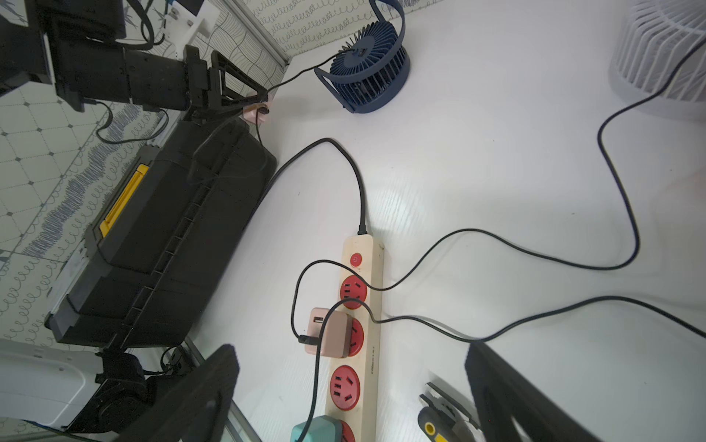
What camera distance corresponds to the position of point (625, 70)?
0.244 meters

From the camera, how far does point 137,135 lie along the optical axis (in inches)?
22.20

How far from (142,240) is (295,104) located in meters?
0.425

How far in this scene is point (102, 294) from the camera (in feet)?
1.195

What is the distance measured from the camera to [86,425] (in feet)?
0.993

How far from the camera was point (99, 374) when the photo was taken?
313 millimetres

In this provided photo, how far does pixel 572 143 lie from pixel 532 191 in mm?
60

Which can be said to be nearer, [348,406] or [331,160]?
[348,406]

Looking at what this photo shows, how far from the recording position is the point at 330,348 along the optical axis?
247 mm

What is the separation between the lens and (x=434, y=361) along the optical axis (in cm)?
25.1

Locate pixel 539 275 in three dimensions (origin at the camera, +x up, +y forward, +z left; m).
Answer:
(-0.051, 0.230, -0.177)

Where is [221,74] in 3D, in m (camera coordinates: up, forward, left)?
(0.179, 0.336, 0.175)

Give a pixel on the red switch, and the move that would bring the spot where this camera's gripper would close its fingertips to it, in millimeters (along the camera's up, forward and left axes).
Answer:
[356, 260], offset (-1, 217, -7)

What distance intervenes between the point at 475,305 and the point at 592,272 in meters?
0.098

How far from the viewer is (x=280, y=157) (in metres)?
0.569

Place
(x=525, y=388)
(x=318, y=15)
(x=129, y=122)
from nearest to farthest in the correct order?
(x=525, y=388)
(x=129, y=122)
(x=318, y=15)

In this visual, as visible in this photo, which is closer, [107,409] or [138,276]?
[107,409]

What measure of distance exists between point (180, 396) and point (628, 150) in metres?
0.358
